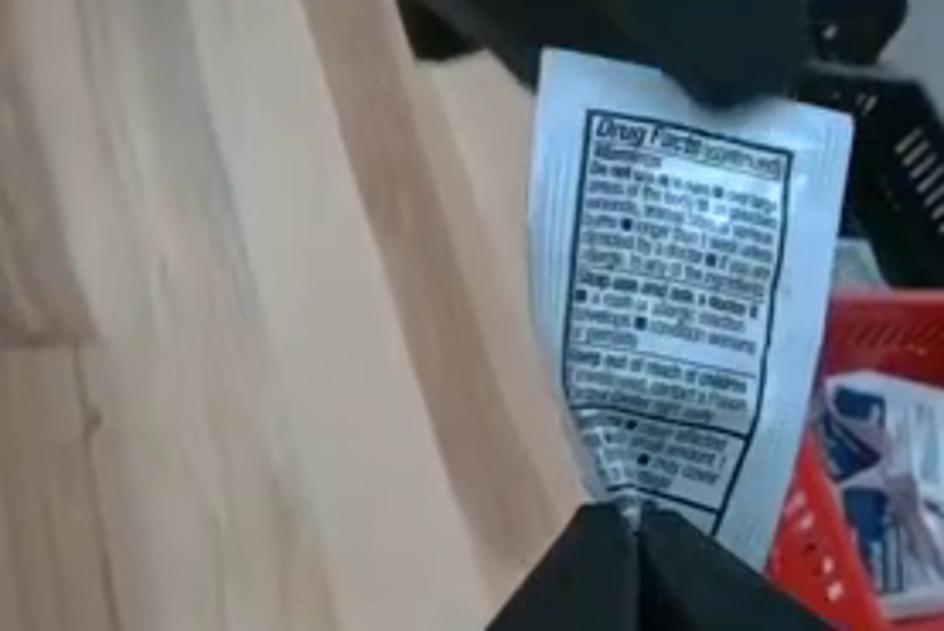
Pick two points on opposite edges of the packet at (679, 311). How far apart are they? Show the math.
True size ≈ 2.9 cm
Edges: (534, 291), (821, 332)
Size in the image = √((821 − 534)² + (332 − 291)²) = 290 px
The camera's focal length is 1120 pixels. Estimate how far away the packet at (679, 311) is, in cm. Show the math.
Depth = focal length × true size / size in the image = 1120 × 2.9 / 290 = 11.2 cm
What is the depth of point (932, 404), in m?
0.40
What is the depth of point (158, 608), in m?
0.28
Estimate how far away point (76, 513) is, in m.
0.28
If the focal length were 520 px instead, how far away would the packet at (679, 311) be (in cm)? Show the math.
Depth = focal length × true size / size in the image = 520 × 2.9 / 290 = 5.2 cm
